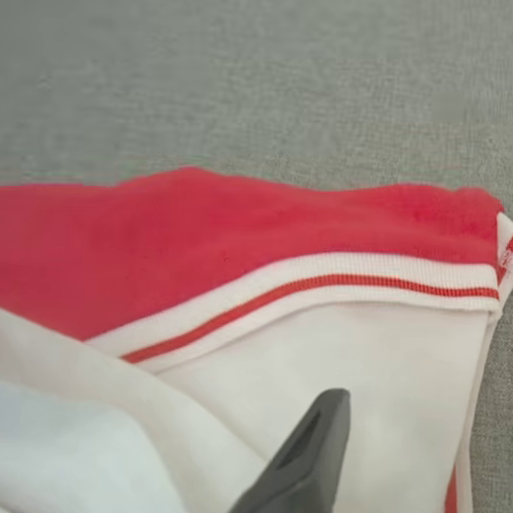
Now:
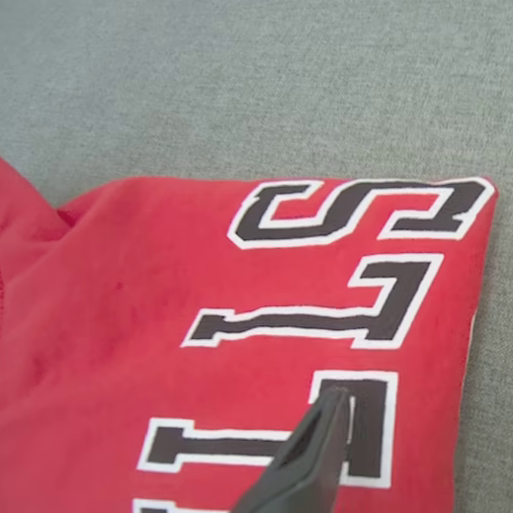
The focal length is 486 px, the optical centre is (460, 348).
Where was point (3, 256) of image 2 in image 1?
out of view
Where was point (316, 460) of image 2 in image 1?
on the gripper
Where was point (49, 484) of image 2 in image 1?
out of view
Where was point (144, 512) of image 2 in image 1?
out of view
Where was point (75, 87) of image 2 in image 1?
out of view
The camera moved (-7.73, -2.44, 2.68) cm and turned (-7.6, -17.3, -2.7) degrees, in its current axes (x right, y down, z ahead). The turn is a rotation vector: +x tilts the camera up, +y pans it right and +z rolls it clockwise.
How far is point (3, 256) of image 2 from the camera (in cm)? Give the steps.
In image 1: out of view, so can't triangulate
Depth ≈ 13.7 cm
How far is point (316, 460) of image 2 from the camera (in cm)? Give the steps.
In image 1: it moves with the camera, so can't triangulate
Depth ≈ 8.4 cm
